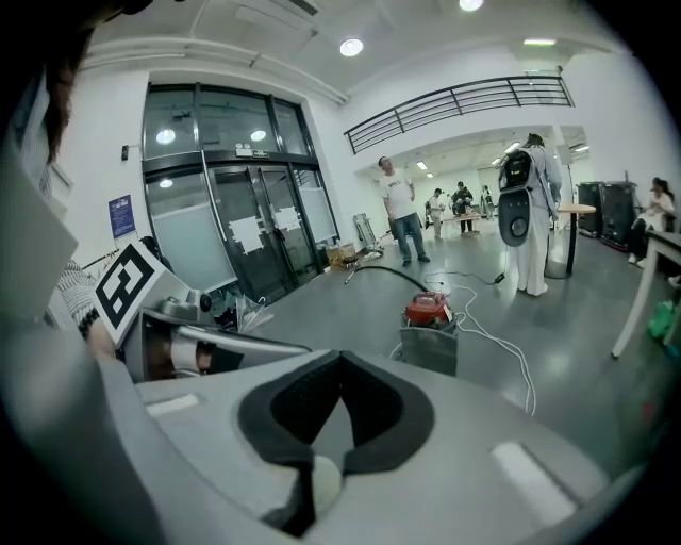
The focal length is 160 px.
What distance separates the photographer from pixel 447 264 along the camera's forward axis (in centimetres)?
214.9

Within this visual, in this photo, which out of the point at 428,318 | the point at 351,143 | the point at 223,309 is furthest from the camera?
the point at 351,143

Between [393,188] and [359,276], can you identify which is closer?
[393,188]

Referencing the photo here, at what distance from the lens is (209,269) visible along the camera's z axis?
192.9cm

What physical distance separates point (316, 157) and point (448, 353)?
446.3 cm

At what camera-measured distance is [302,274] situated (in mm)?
3172

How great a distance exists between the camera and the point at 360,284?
94.13 inches

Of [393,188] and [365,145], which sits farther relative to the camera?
[365,145]

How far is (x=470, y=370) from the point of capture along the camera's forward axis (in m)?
0.69

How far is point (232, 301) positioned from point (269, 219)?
1.51 meters

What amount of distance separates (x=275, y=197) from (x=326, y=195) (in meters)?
1.48

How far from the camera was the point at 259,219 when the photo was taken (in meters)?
2.47

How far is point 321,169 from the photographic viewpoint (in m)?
3.56

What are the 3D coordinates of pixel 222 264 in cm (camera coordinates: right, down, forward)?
(-176.3, -8.9, 207.5)

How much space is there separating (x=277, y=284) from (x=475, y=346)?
109.58 inches

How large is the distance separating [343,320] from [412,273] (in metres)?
1.29

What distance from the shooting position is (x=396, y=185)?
2257 millimetres

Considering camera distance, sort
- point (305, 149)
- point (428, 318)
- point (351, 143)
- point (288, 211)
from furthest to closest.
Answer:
point (351, 143) → point (305, 149) → point (288, 211) → point (428, 318)

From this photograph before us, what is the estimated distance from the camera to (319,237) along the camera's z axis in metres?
3.62

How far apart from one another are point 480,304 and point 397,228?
1717 millimetres

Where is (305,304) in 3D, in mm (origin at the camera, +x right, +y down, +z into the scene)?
(-507, 493, 2236)

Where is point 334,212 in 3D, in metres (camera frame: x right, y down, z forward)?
(-0.169, -1.451, 3.866)

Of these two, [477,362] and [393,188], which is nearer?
[477,362]
